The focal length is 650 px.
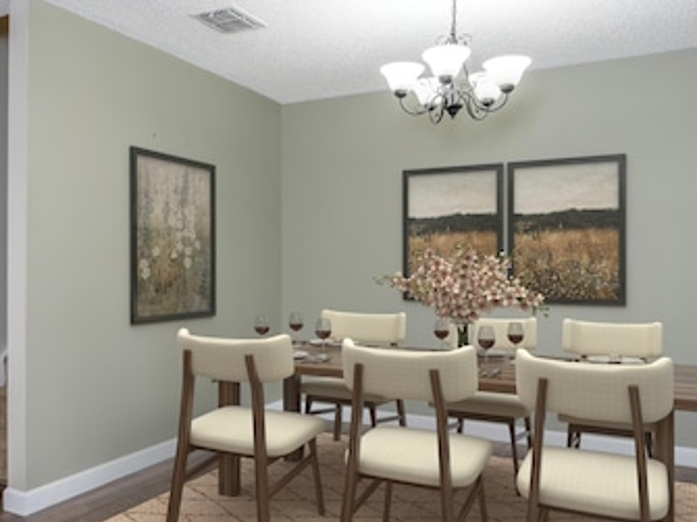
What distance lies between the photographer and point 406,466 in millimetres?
2564

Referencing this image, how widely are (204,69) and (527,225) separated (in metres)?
2.55

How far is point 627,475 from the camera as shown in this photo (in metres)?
2.45

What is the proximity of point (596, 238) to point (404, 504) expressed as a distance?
2.26 metres

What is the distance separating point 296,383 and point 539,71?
110 inches

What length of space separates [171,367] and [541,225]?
273 centimetres

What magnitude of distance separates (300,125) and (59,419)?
314 cm

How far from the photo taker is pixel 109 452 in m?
3.70

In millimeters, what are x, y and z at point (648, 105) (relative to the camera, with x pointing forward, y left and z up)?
(4490, -1945, 1025)

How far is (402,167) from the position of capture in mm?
5128

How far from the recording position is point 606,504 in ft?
7.45

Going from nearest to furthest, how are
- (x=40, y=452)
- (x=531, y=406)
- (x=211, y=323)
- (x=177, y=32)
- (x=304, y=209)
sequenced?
1. (x=531, y=406)
2. (x=40, y=452)
3. (x=177, y=32)
4. (x=211, y=323)
5. (x=304, y=209)

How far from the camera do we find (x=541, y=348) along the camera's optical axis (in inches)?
186

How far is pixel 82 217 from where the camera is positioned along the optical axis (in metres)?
3.54

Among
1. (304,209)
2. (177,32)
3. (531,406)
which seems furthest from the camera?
(304,209)

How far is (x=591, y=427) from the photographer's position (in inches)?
139

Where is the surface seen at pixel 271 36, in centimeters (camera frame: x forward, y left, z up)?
(398, 49, 138)

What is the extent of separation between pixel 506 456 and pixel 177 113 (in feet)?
10.4

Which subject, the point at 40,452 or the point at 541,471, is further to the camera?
the point at 40,452

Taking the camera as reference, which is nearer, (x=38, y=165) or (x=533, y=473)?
(x=533, y=473)

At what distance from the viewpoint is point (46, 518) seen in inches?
122

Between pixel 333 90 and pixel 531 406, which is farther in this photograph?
pixel 333 90

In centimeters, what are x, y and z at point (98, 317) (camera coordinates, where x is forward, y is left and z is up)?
(365, 146, -33)
